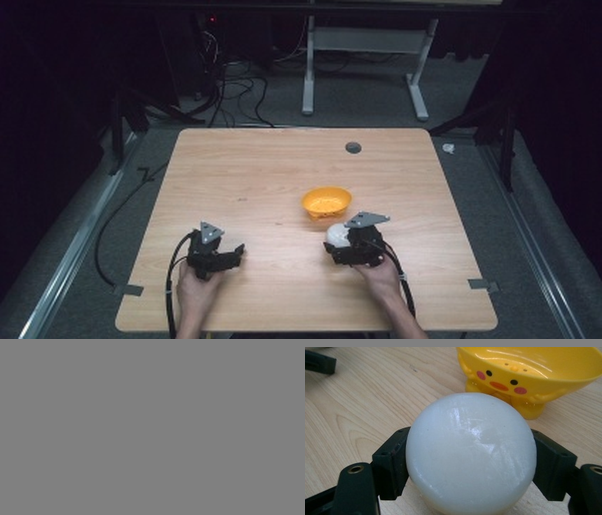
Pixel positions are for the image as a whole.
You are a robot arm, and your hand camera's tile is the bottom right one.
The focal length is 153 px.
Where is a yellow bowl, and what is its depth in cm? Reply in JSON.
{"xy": [532, 376], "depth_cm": 10.8}
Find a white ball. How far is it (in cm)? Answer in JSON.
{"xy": [469, 452], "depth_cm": 6.8}
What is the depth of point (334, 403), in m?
0.18
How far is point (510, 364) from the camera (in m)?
0.16
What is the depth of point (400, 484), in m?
0.07
